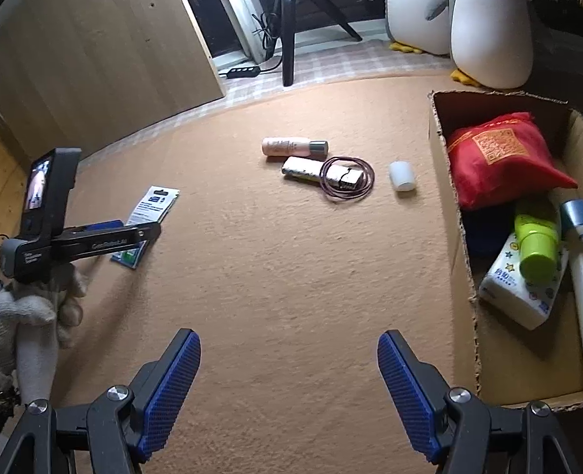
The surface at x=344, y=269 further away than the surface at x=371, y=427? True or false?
true
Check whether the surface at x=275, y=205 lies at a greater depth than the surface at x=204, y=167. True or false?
false
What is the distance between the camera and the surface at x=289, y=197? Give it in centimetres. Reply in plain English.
Roughly 29.4 centimetres.
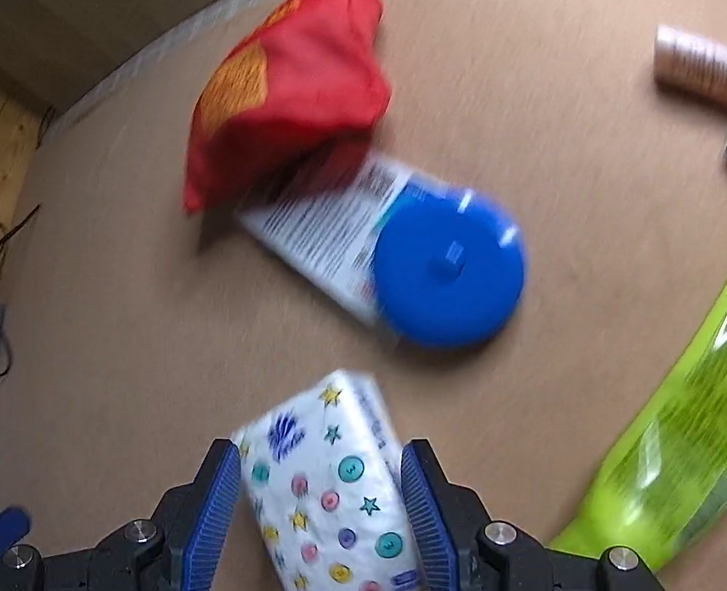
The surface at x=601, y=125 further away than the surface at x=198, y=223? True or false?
false
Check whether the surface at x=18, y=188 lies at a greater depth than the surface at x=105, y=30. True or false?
true
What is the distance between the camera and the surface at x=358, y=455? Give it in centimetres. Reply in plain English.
Roughly 11.6 centimetres.
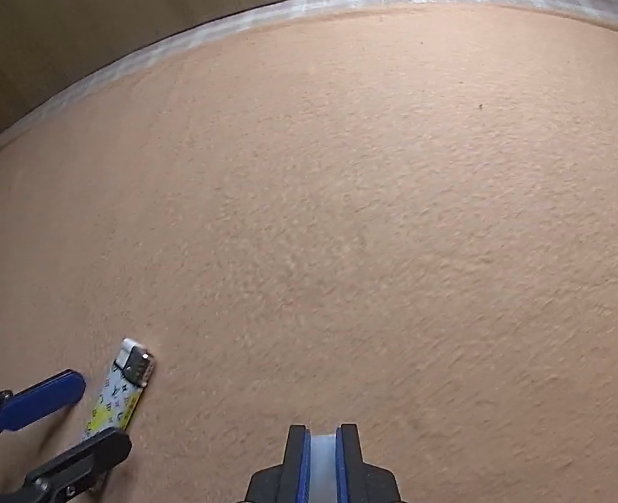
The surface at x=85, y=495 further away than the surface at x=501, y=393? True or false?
true
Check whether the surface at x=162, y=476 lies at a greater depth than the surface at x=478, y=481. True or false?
true
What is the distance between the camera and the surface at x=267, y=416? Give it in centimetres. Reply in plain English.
Roughly 14.9 centimetres.
